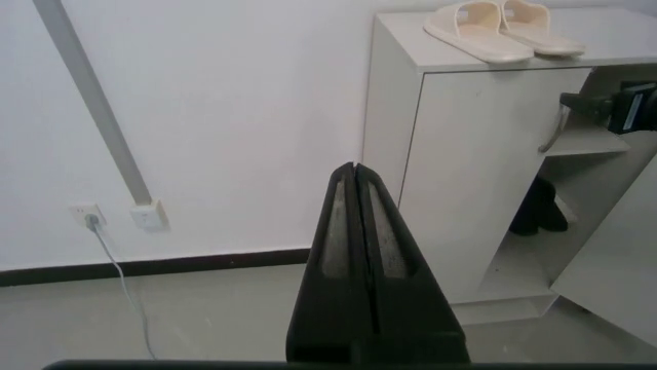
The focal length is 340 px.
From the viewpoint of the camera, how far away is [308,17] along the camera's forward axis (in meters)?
0.683

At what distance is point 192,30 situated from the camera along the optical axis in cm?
67.1

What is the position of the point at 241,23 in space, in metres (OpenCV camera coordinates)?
(-0.173, -0.333, 0.674)

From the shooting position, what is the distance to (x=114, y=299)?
1.085 metres

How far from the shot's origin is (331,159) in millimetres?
916

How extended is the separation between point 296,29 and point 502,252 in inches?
35.28

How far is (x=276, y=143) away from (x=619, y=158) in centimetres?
79.6

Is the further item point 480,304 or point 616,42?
point 480,304

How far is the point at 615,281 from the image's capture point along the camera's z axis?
2.744ft

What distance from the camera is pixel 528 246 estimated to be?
107.2cm

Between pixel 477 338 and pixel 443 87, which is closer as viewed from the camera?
pixel 443 87

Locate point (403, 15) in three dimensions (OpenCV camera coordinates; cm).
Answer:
(14.9, -33.7, 65.3)

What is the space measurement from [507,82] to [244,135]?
1.921 feet

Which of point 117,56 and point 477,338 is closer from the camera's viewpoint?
point 117,56

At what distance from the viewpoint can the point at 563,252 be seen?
924 millimetres

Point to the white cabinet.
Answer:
(395,122)

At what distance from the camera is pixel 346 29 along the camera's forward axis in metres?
0.705

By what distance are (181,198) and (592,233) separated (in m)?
1.069
